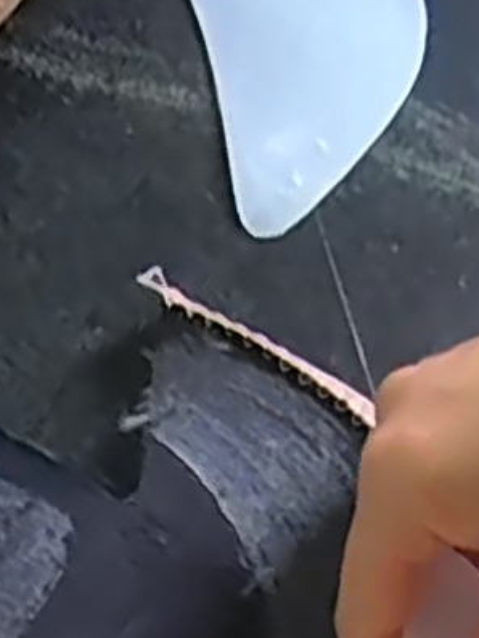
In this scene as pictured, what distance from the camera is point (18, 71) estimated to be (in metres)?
0.367

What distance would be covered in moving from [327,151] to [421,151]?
0.030 m

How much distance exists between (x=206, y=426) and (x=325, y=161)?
0.326 feet

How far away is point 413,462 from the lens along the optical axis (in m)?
0.229

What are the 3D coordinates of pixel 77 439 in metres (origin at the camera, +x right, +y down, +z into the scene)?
(-0.046, 0.034, 0.309)

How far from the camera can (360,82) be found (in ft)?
1.186

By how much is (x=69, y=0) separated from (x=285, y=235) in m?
0.113

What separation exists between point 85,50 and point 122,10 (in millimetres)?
19

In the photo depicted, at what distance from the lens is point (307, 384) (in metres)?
0.301

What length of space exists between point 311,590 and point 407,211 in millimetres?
126

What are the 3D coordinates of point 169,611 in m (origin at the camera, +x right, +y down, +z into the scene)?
(-0.018, 0.074, 0.271)

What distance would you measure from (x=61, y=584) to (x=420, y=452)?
98mm

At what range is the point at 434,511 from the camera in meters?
0.227

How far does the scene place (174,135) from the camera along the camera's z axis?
1.168 ft

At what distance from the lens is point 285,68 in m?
0.365

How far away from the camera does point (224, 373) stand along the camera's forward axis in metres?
0.303

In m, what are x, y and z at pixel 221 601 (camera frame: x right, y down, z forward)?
(-0.005, 0.073, 0.275)

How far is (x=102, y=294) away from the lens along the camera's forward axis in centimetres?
33.1
